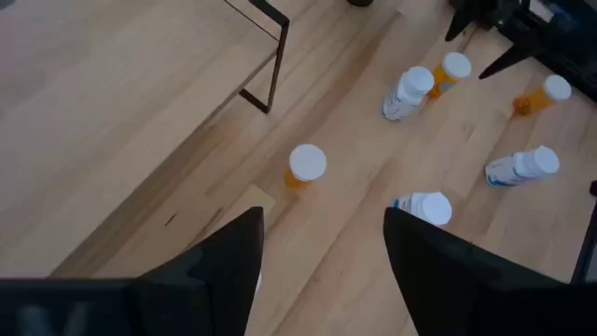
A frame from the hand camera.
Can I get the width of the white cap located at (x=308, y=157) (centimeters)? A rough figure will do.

Roughly 4 cm.

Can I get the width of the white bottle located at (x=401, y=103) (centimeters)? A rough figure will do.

Roughly 4 cm.

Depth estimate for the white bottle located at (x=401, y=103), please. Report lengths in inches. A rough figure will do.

Roughly 17 in.

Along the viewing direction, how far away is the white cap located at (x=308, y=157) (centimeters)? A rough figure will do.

Roughly 36 cm.

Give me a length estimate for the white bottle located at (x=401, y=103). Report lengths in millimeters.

Roughly 89 mm.

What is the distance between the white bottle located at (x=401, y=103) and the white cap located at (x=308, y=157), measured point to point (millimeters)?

Roughly 172 mm.

